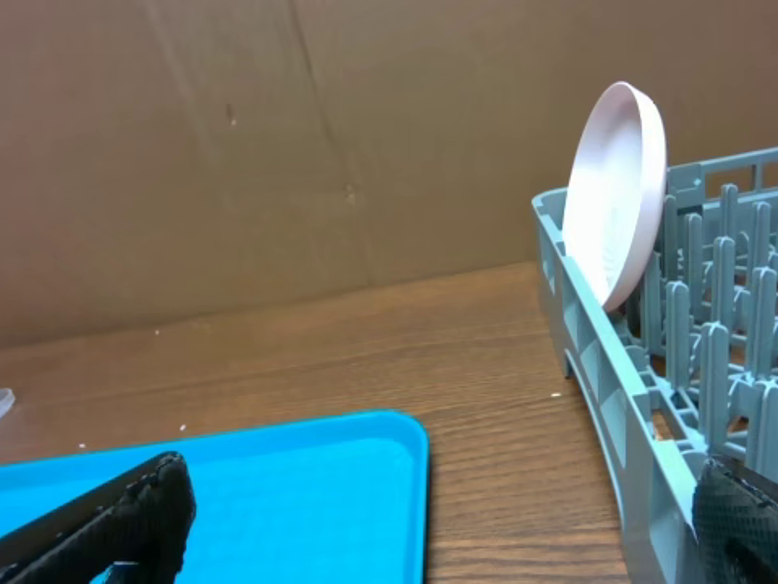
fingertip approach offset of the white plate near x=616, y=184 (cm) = 36.5
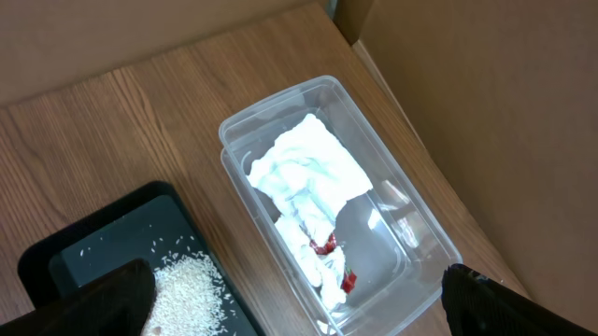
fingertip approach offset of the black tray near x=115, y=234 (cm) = 24.7
